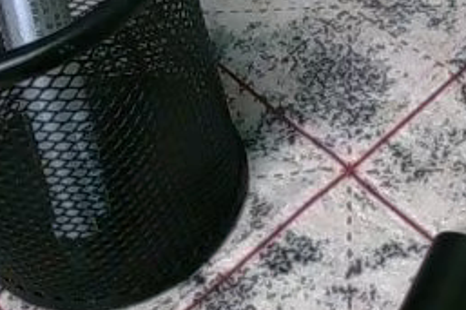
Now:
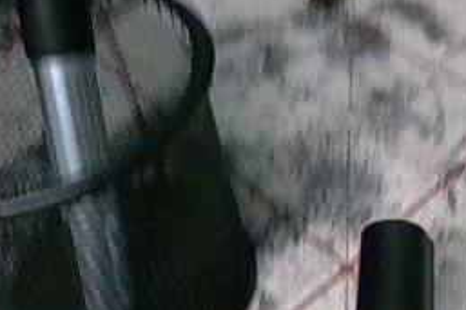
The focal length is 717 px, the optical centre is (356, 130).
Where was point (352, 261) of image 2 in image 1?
[355, 163]
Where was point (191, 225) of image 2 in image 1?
[170, 115]
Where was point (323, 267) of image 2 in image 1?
[323, 167]
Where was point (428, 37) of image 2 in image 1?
out of view
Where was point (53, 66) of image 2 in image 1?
out of view
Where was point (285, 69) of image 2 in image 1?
out of view
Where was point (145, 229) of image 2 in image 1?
[115, 116]
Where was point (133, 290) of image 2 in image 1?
[104, 190]
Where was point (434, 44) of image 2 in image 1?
out of view
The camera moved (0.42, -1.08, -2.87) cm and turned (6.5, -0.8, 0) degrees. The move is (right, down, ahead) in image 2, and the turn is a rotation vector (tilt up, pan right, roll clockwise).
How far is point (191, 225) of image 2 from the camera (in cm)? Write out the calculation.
Same point in image 1: (170, 115)
Lens distortion: small
Corrected for the turn = (170, 115) rotated by (-6.5, 0.8, 0) degrees = (180, 196)
Disparity in y = 196 - 225 = -29 px
Pixels from centre = 196 - 130 = 66 px
Depth = (focal length * move down - pixels from centre * move ahead) / disparity = (717 * (-1.08) - 66 * (-2.87)) / (-29) = (-774.36 - (-189.42)) / (-29) = -584.94 / (-29) = 20.2 cm
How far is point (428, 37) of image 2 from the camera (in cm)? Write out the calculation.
Same point in image 1: out of view, so can't triangulate
Estimated depth ~ 33.6 cm
